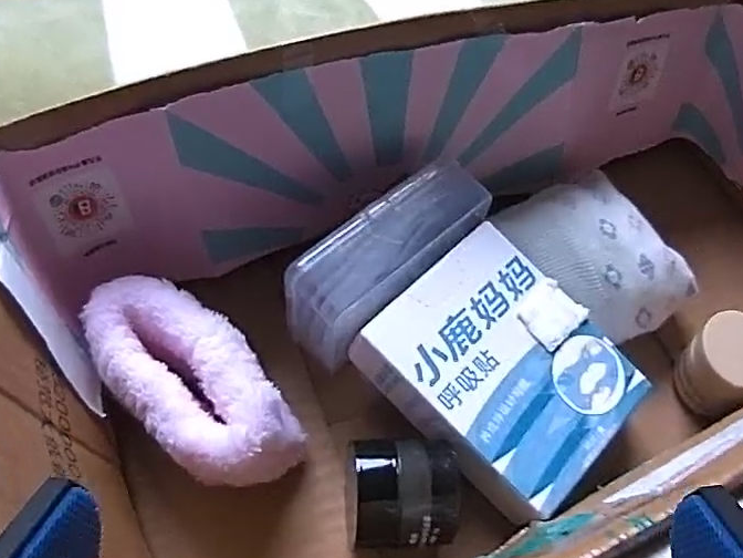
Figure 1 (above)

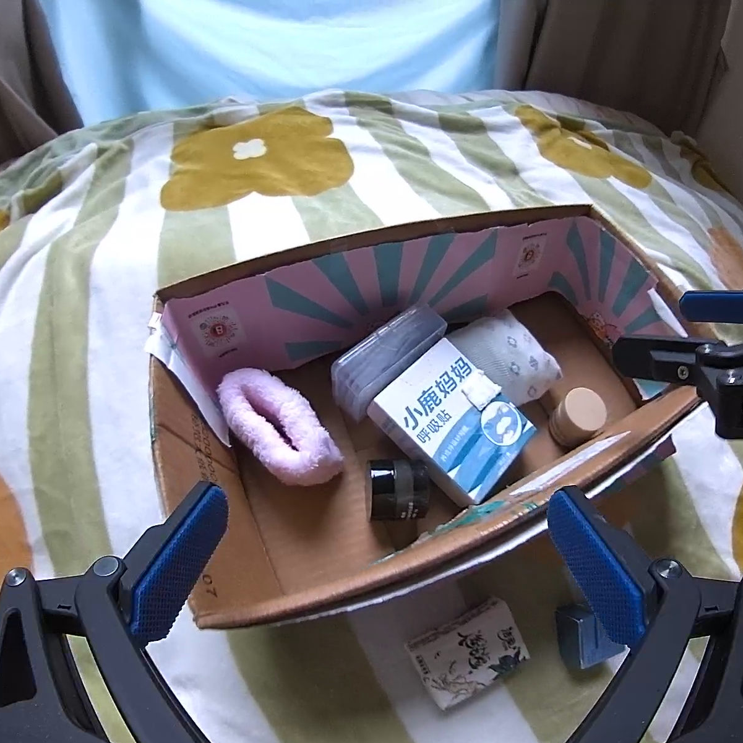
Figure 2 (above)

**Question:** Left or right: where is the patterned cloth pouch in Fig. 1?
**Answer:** right

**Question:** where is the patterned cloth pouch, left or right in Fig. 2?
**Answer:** right

